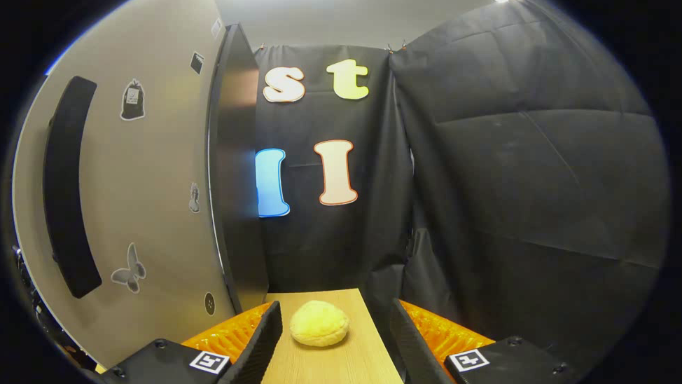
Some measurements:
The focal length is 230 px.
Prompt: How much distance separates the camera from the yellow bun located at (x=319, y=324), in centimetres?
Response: 44

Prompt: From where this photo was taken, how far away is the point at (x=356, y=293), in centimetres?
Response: 75

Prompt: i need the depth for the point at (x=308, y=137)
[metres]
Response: 0.92

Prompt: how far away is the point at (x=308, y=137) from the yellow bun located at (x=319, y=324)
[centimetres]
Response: 78

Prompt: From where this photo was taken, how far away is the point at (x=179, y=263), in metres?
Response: 0.21

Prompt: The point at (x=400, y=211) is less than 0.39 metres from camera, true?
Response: nope

